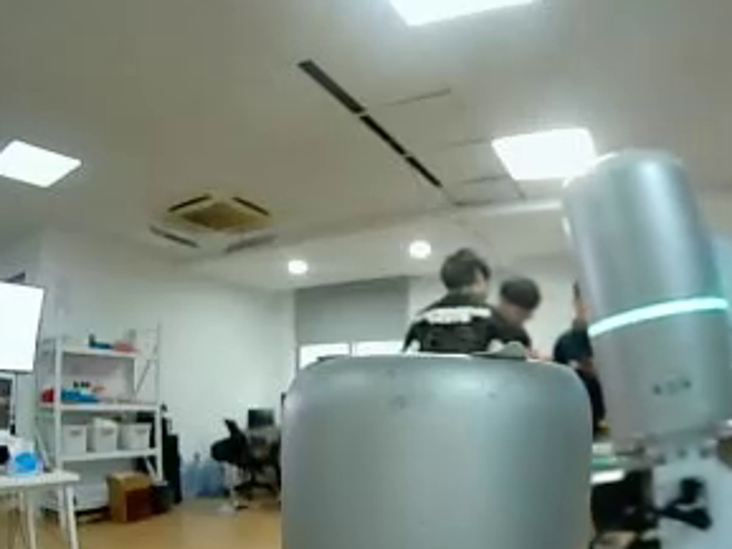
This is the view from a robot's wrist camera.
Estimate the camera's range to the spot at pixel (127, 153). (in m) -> ~3.30 m
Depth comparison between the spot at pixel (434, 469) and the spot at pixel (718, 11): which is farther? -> The spot at pixel (718, 11)
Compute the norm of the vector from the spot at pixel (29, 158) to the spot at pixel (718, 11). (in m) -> ~4.00 m
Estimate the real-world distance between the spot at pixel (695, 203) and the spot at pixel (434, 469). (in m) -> ~0.33 m
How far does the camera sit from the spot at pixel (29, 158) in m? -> ~3.10 m
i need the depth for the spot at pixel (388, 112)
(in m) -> ~3.01 m
